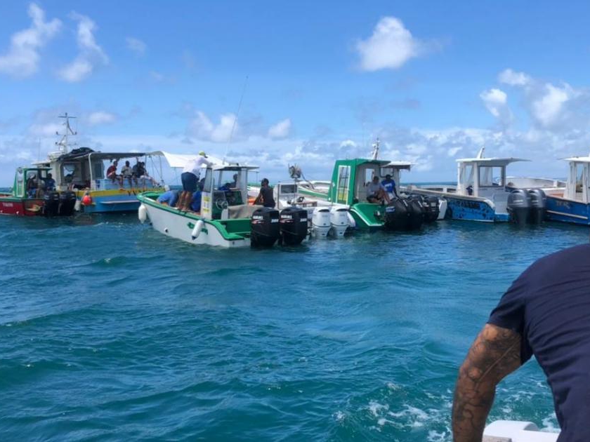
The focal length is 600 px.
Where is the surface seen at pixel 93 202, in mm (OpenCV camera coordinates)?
(-8969, -830, 27388)

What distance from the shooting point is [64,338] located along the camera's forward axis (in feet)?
26.3

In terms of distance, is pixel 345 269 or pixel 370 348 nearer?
pixel 370 348

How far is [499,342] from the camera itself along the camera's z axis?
6.66 feet

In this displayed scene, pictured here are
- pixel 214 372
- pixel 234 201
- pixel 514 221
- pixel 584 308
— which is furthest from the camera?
pixel 514 221

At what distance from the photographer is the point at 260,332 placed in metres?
8.09

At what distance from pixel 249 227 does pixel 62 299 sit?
637 cm

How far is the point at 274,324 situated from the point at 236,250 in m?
7.30

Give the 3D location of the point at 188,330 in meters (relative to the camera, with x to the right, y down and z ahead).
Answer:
(-1.45, 1.49, 8.31)

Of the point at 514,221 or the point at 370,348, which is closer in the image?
the point at 370,348

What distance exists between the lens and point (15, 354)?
7314 mm

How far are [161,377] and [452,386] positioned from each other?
3.06 m

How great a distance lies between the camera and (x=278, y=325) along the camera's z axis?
8.47 m

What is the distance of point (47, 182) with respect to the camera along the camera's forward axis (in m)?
29.3

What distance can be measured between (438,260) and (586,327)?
13.1m

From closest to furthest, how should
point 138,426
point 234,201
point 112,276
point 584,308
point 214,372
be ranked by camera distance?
point 584,308 → point 138,426 → point 214,372 → point 112,276 → point 234,201

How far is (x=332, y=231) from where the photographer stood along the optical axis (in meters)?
18.6

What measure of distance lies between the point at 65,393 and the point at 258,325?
9.58 ft

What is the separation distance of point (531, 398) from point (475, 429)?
362cm

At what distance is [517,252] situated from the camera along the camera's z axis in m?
15.7

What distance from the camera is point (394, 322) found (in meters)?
8.40

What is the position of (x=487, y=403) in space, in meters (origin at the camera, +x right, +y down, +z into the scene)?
(0.71, 0.68, 2.18)

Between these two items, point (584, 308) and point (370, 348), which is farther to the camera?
point (370, 348)
